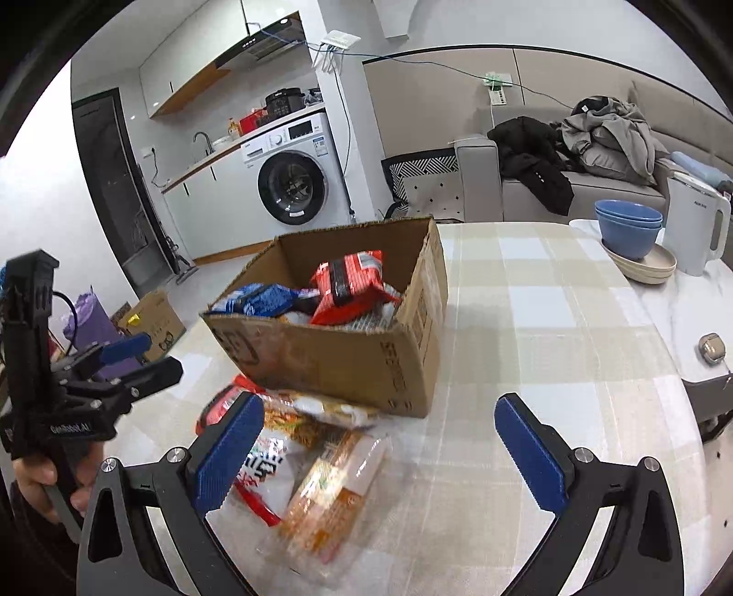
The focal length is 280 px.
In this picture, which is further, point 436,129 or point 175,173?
point 175,173

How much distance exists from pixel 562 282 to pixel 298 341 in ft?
1.121

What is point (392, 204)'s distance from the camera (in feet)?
6.645

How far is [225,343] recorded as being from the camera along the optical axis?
0.251 meters

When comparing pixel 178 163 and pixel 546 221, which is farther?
pixel 178 163

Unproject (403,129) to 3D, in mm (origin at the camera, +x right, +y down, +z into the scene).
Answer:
(181, -1395, 1738)

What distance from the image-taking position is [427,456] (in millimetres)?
203

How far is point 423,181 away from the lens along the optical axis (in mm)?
1916

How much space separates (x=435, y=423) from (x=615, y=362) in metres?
0.201

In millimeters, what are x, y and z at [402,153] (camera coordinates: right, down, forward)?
(173, -1252, 1879)

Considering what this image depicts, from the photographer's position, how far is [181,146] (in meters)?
2.037

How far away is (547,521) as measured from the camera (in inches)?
5.21

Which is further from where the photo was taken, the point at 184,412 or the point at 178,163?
the point at 178,163

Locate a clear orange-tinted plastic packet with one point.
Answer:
(339, 486)

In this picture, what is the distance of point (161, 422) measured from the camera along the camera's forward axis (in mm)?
277

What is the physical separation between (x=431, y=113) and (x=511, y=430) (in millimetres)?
2151

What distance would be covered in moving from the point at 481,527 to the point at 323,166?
1.823 m

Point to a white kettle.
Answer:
(697,224)

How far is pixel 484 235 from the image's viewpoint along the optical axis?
1.564 feet
